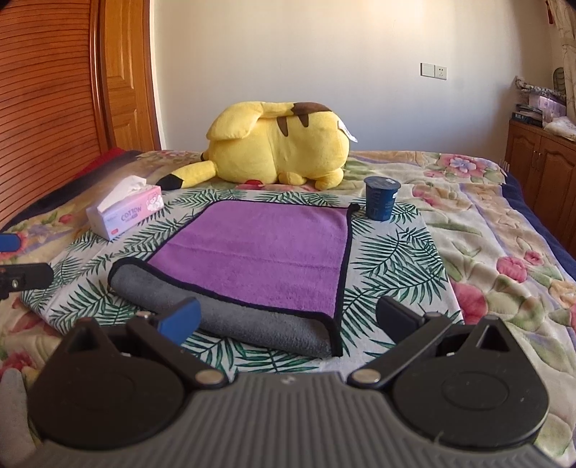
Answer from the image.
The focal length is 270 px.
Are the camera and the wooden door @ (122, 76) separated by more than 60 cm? yes
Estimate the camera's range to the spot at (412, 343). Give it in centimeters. The depth is 6.9 cm.
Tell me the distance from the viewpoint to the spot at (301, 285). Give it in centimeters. The camera is 31.7 cm from the spot at (301, 285).
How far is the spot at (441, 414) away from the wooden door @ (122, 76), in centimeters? It's about 201.7 cm.
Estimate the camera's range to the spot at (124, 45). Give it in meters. It's 1.180 m away.
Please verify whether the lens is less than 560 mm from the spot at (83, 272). yes
